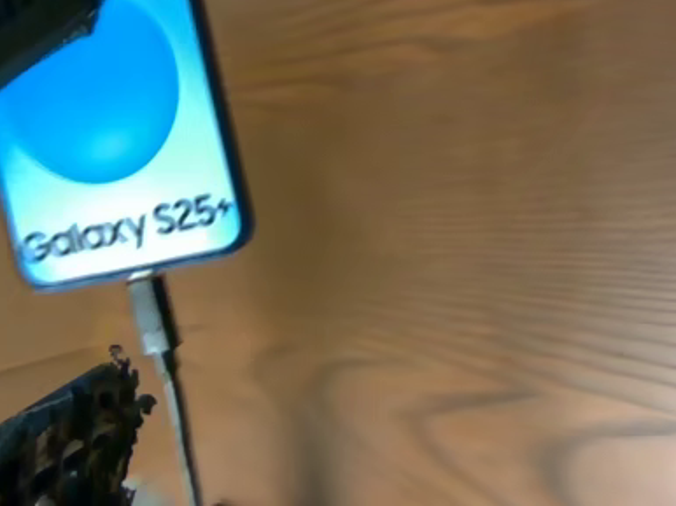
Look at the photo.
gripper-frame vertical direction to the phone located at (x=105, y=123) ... up
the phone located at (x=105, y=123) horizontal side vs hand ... left
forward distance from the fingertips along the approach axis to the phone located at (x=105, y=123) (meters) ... 0.073
